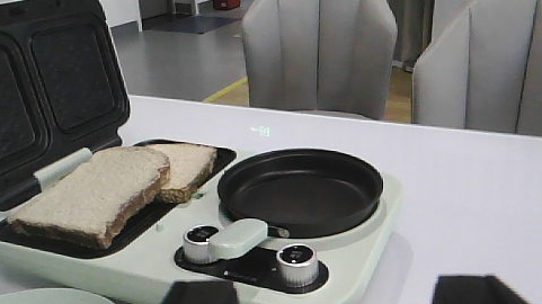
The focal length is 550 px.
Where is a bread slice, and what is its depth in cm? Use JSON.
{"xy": [89, 205], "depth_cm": 50.6}
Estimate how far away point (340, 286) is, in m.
0.427
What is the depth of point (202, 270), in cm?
44.5
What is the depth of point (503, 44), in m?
1.282
